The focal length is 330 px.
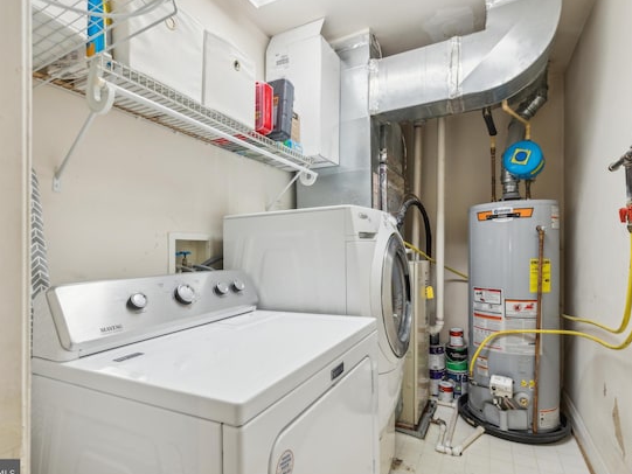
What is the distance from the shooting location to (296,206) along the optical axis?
2.55 metres

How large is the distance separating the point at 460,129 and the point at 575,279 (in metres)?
1.57

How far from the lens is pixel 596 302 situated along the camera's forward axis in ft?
6.14

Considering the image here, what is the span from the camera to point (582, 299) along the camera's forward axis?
6.95 feet

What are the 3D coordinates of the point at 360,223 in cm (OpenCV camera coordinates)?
(20, -6, 149)

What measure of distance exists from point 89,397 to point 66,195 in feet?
2.57

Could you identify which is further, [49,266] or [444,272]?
[444,272]

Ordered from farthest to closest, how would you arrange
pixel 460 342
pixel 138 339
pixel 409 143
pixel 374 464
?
pixel 409 143, pixel 460 342, pixel 374 464, pixel 138 339

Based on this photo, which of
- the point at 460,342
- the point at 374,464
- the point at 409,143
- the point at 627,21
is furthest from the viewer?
the point at 409,143

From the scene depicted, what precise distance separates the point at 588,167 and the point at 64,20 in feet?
8.63

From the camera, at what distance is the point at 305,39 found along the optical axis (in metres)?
2.19

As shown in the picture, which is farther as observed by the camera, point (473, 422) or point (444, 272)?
point (444, 272)

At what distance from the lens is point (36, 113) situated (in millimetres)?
1099

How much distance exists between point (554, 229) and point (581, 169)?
440mm

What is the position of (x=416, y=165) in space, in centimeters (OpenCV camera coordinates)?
(93, -67, 307)

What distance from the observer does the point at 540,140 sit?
2818 mm

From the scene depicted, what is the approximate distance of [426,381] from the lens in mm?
2492

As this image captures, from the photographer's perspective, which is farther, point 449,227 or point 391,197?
point 449,227

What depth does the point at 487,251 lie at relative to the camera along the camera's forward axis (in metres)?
2.31

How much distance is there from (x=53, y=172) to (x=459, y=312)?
305 centimetres

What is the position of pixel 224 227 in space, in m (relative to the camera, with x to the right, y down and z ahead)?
(-0.48, -0.05, 1.73)

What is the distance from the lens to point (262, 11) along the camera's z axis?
82.1 inches

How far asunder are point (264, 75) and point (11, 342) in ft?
7.69
